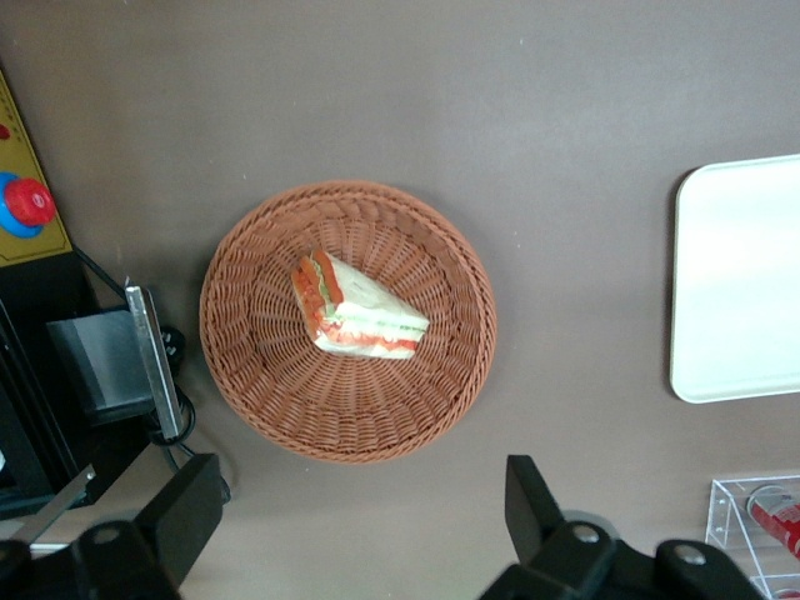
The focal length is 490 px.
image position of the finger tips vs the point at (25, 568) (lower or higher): higher
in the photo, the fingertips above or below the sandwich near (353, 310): below
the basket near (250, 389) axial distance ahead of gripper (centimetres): 33.8
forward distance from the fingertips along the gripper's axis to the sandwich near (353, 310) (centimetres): 23.9
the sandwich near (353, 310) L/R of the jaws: left
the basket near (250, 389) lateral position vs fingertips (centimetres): 14.7 left
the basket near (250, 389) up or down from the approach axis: down
